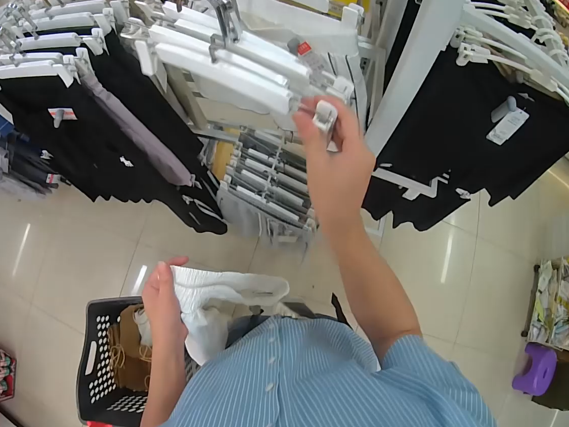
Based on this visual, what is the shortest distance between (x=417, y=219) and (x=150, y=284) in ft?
2.793

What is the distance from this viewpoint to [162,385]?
379 millimetres

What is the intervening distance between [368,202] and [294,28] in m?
0.665

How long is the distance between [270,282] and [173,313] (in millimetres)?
231

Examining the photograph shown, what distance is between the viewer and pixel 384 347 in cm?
40.3

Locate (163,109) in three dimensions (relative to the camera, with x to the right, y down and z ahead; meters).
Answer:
(-0.248, -0.229, 0.604)

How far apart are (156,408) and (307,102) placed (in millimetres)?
461

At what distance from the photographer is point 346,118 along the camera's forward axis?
293 millimetres

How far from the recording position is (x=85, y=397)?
778mm

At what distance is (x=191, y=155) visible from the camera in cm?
79.6

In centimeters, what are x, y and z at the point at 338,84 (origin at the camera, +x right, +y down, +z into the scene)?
(6.9, -14.8, 33.6)

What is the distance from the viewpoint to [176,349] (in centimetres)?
39.4

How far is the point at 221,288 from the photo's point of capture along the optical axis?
47.9 cm

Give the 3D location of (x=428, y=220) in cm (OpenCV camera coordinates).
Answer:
(47.6, 1.3, 94.4)

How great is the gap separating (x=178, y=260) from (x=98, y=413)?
2.764 feet

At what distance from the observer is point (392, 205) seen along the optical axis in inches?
36.37

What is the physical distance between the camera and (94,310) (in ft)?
3.136
